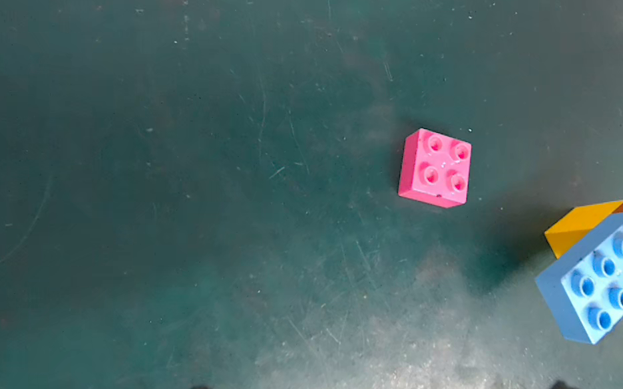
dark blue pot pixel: Not in the image.
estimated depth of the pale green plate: No pale green plate in view.
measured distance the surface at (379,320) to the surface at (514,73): 16.5 centimeters.
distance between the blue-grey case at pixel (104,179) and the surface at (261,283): Not in this picture.
